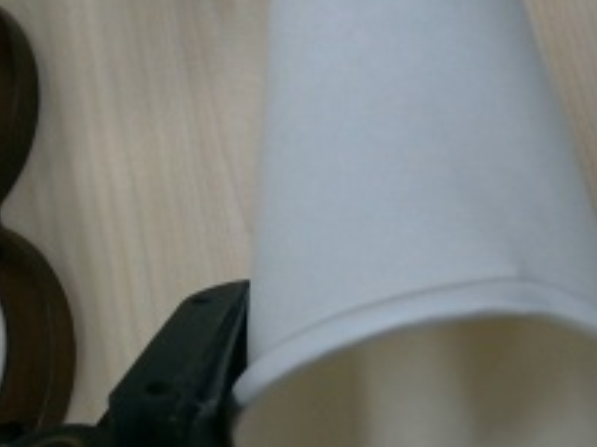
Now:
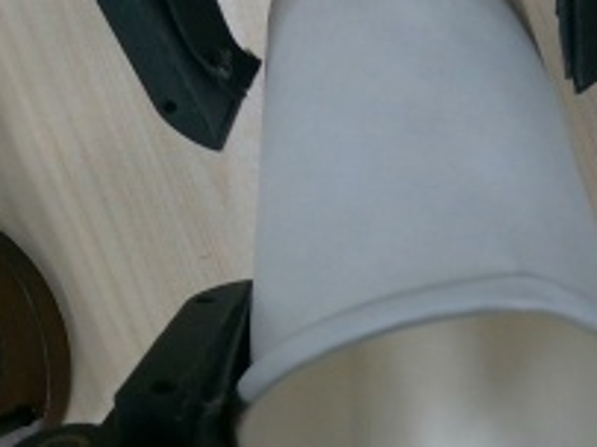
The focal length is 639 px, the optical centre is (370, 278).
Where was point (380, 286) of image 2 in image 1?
moved
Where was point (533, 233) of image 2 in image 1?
moved
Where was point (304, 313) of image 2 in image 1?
moved
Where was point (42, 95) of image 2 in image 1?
[109, 136]
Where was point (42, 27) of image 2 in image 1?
[124, 79]
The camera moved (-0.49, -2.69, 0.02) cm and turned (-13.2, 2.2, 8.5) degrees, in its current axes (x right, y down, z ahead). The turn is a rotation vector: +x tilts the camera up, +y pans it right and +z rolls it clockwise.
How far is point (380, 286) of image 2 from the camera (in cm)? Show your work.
Same point in image 1: it moved, so can't triangulate
Estimated depth: about 6.2 cm
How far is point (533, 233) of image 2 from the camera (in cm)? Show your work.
Same point in image 1: it moved, so can't triangulate
Estimated depth: about 6.6 cm
